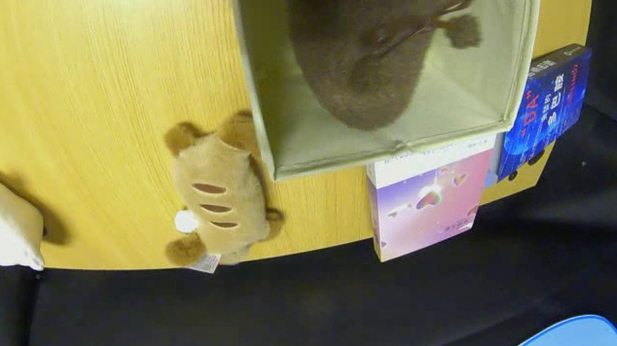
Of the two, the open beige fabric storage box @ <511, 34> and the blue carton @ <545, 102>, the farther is the blue carton.
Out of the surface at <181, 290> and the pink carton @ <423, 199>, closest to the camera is the pink carton @ <423, 199>.
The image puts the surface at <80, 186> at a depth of 385 millimeters.
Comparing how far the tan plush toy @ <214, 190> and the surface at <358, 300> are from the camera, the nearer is the tan plush toy @ <214, 190>.
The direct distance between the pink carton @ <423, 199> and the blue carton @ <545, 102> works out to 236 millimeters.
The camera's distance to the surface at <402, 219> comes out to 394 millimeters.
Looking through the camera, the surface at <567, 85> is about 341 millimeters away.
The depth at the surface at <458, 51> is 241 millimeters.
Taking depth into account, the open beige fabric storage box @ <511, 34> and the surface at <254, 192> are 320 millimeters apart.
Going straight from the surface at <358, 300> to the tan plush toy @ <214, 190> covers 363 millimeters.
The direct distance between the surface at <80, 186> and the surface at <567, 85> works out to 741 millimeters.
